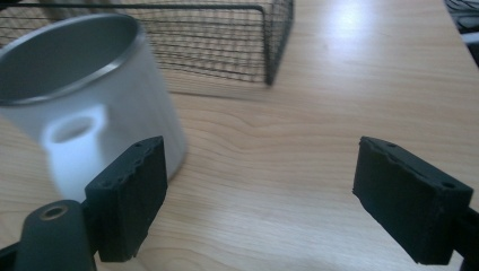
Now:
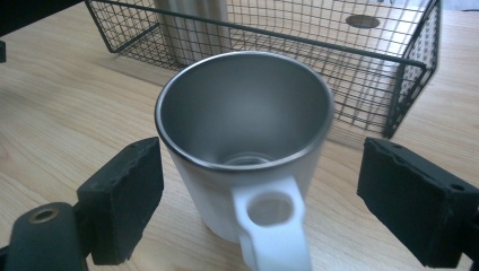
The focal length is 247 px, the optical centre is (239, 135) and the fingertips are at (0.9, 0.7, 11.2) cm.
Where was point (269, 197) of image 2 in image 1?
[78, 123]
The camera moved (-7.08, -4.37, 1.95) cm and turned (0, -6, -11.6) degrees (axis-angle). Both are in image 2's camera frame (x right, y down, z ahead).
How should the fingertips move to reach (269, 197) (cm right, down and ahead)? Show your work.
Same point in image 1: (78, 123)
Lens distortion: small
With the camera's turn undone = (78, 123) rotated by (0, 6, 11.6) degrees = (118, 96)
Shift in x = 118 - 269 = -151 px
Pixels from centre = 118 - 239 = -121 px
Depth = (focal length * move right - pixels from centre * move ahead) / shift = (247 * (-7.08) - (-121) * 1.95) / (-151) = (-1748.76 - (-235.95)) / (-151) = -1512.81 / (-151) = 10.0 cm
Right of the camera = (x - centre x) * depth / focal length = (269 - 239) * 10.0 / 247 = 1.2 cm
Down from the camera = (y - centre y) * depth / focal length = (197 - 135) * 10.0 / 247 = 2.5 cm
From the fingertips = (right, down, depth) - fingertips = (1.2, 2.5, 10.0) - (0.9, 0.7, 11.2) = (0.3, 1.8, -1.2) cm
Would the fingertips close on that exact spot? maybe
